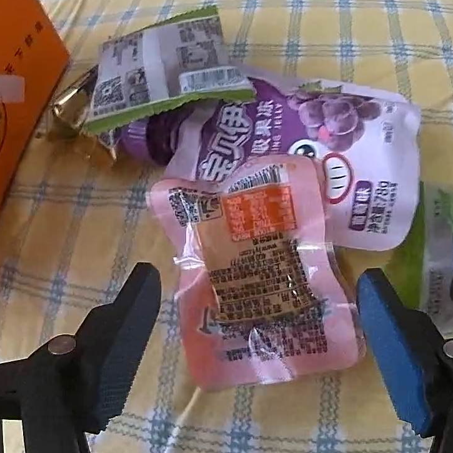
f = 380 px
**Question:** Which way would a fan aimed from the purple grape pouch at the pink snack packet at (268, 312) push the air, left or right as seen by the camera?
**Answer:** Left.

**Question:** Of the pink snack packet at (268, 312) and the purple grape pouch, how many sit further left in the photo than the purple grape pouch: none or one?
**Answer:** One.

